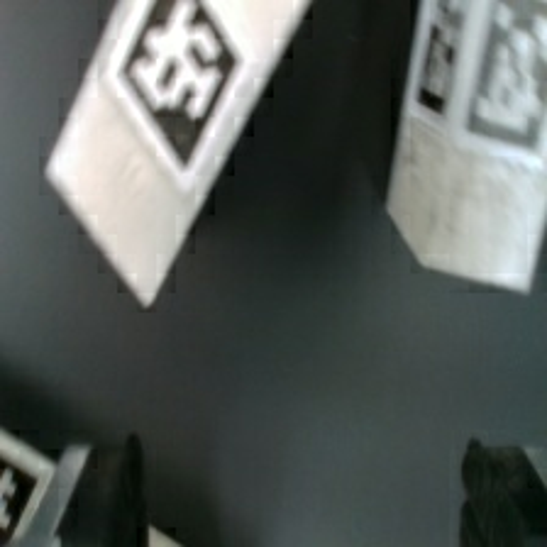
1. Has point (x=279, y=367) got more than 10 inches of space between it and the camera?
no
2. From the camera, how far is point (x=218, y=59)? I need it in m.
0.088 meters
